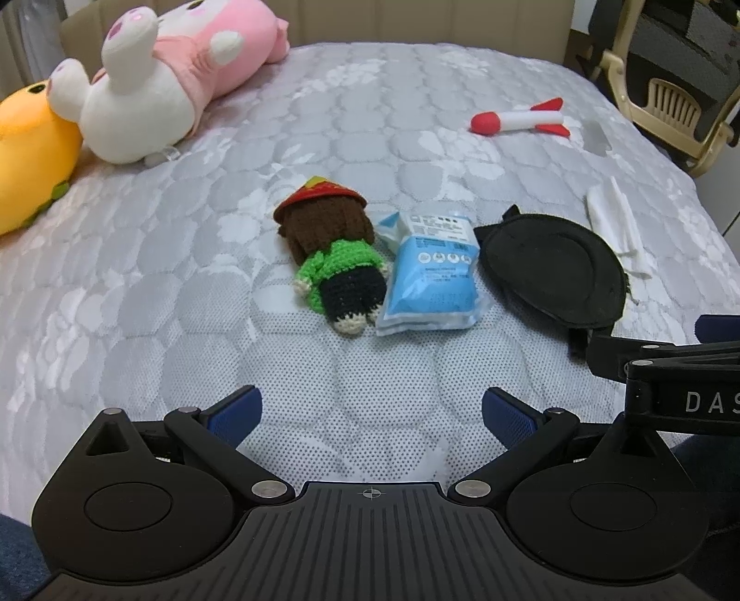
Which of the two, the point at <441, 176> or the point at <366, 385>, is further from the camera? Use a full sentence.
=> In this photo, of the point at <441, 176> and the point at <366, 385>, the more distant one is the point at <441, 176>.
Find the distance between the point at <337, 271> and the camera. Answer in centimeters. No need to be exact. Tell me briefly.
=> The point at <337, 271> is at a depth of 25 centimetres.
Guess how far the point at <589, 142> is from the lens. Answer in centimeters. No need to be exact. Use a full sentence.
=> Looking through the camera, the point at <589, 142> is about 41 centimetres away.
What distance separates the point at <155, 236> from the camera in centimeters? No need to be exact. Tell me briefly.
=> The camera depth at the point at <155, 236> is 32 centimetres.
What depth would a depth sensor at the camera report for the point at <385, 253> in centimeters? No need to be exact. Use a full sentence.
=> Judging by eye, the point at <385, 253> is 30 centimetres from the camera.
How far does the camera sit from the point at <224, 297> in centimeters? No need to be exact. Tell me briefly.
=> The camera depth at the point at <224, 297> is 28 centimetres.
Estimate, in the real 3D scene, the distance from the point at <385, 253> to the point at <366, 385>. Answer in centimeters. No need to be exact. Use a full sentence.
=> The 3D distance between the point at <385, 253> and the point at <366, 385> comes to 12 centimetres.
